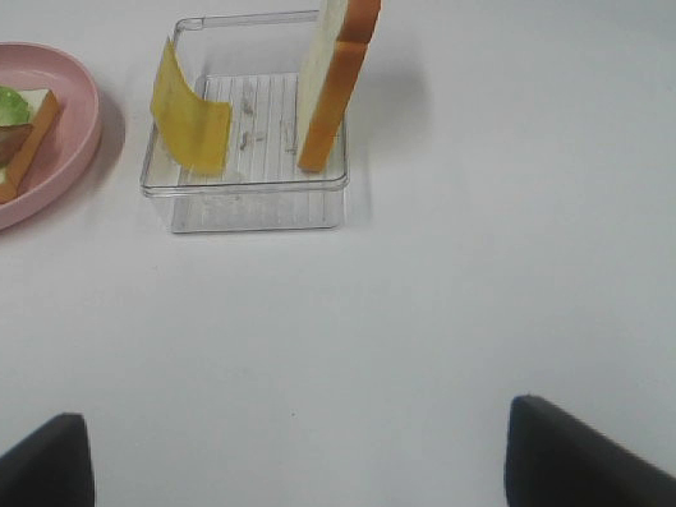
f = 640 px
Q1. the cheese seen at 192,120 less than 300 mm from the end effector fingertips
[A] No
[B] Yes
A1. [A] No

